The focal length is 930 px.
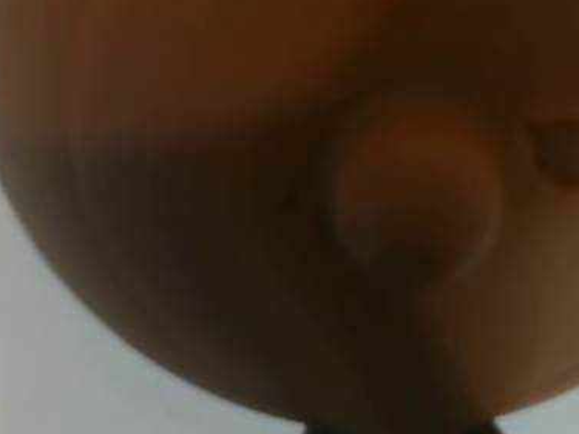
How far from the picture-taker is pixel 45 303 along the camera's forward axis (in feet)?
0.59

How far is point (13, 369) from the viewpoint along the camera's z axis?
190 mm

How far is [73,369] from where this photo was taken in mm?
189

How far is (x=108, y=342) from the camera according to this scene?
184mm

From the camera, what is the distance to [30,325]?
18.4cm

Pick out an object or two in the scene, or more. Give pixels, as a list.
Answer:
- brown teapot (388, 122)

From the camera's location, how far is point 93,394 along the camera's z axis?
191 mm
